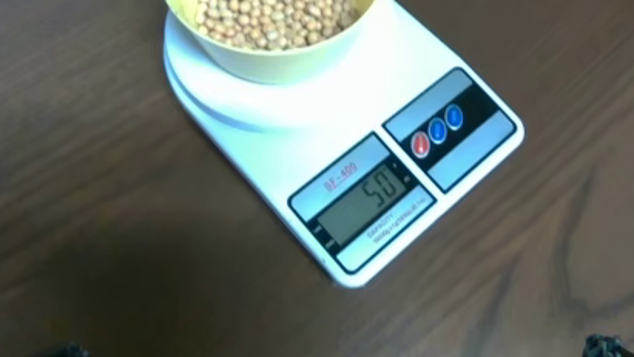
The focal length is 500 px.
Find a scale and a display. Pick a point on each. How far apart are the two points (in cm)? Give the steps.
Scale: pixel (361, 147), depth ≈ 28.9 cm
Display: pixel (378, 190), depth ≈ 28.2 cm
Difference across the image ≈ 2.7 cm
Depth difference = 28.9 − 28.2 = 0.7 cm
Distance = √(difference across the image² + depth difference²) = √(2.7² + 0.7²) = 2.8 cm
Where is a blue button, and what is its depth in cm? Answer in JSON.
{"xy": [437, 127], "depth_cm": 29.8}
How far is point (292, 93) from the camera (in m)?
0.282
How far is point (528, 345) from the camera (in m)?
0.270
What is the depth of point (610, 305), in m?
0.281
